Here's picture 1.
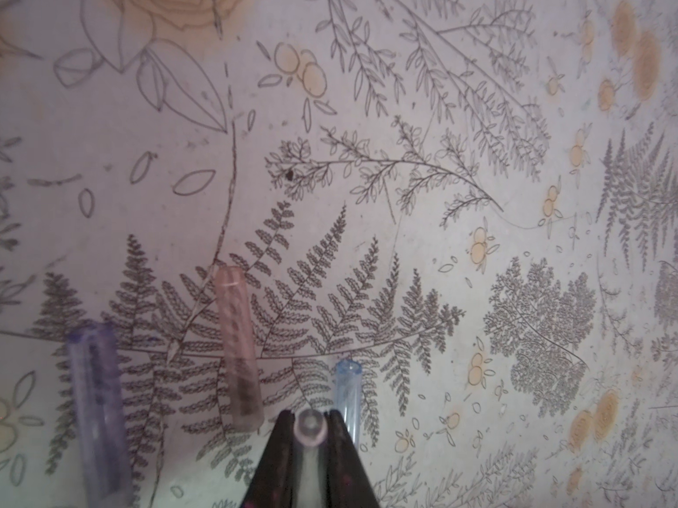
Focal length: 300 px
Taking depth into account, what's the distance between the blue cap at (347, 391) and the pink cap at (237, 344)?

0.05 meters

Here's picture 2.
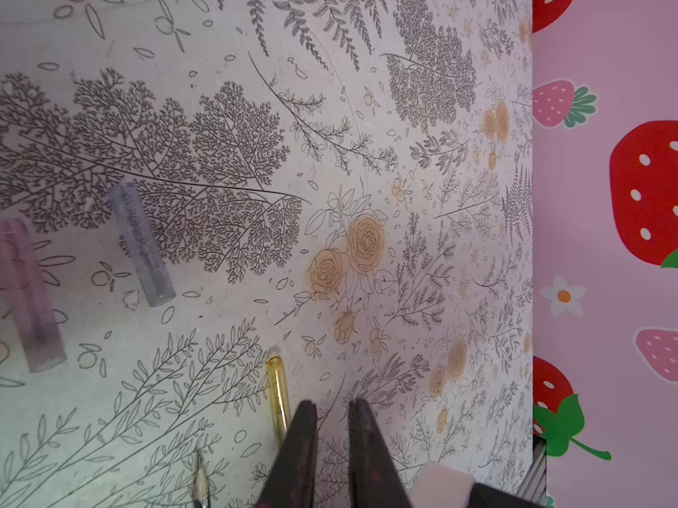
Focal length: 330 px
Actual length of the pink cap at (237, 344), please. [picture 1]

0.05 meters

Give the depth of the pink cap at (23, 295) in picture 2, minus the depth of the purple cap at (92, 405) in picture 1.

0.03 meters

